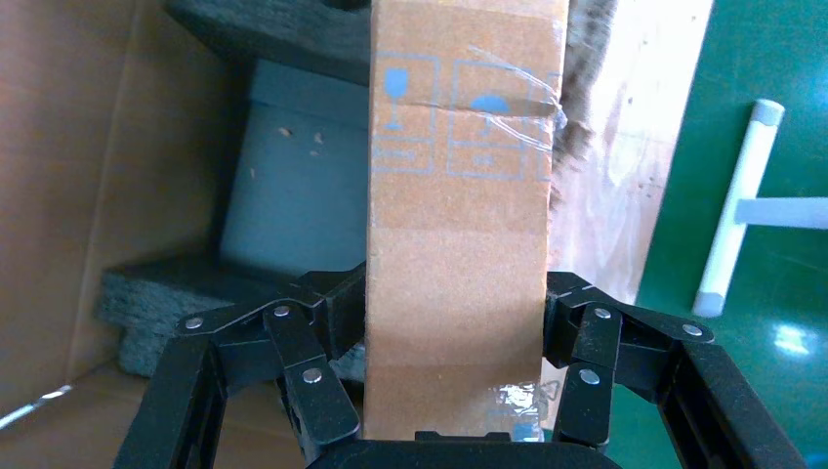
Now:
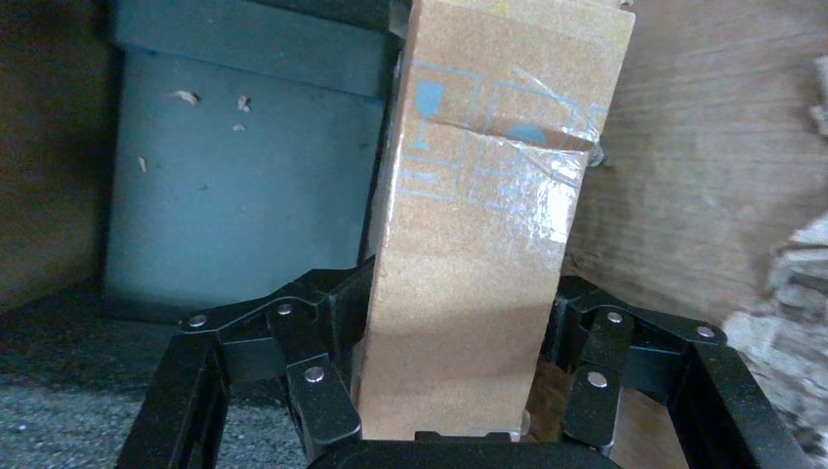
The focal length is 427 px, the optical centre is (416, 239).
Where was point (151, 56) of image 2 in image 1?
[266, 107]
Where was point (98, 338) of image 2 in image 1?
[218, 281]
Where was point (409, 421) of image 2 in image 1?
[388, 296]
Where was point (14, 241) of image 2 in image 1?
[176, 217]
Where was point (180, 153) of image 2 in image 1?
[276, 168]
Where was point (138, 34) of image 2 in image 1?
[261, 95]
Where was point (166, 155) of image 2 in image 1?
[268, 169]
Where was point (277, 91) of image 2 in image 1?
[341, 130]
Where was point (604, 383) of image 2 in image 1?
on the gripper
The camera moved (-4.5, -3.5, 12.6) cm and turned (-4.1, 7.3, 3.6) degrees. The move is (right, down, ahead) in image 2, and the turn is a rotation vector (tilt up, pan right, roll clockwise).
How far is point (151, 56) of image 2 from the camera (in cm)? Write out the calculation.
Match in image 1: (266, 107)
Lens distortion: small
Without the rotation = (266, 107) rotated by (4.1, -7.3, -3.6) degrees = (187, 76)
Parallax in x = 187 - 151 = 36 px
Pixels from centre = 187 - 416 = -229 px
Depth = (focal length * move right - pixels from centre * move ahead) / parallax = (427 * (-4.5) - (-229) * 12.6) / 36 = (-1921.5 - (-2885.4)) / 36 = 963.9 / 36 = 26.8 cm
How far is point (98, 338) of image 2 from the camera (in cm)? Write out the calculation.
Match in image 1: (218, 281)
Lens distortion: small
Without the rotation = (218, 281) rotated by (4.1, -7.3, -3.6) degrees = (151, 267)
Parallax in y = 267 - 338 = -71 px
Pixels from centre = 267 - 239 = 28 px
Depth = (focal length * move down - pixels from centre * move ahead) / parallax = (427 * (-3.5) - 28 * 12.6) / (-71) = (-1494.5 - 352.8) / (-71) = -1847.3 / (-71) = 26.0 cm
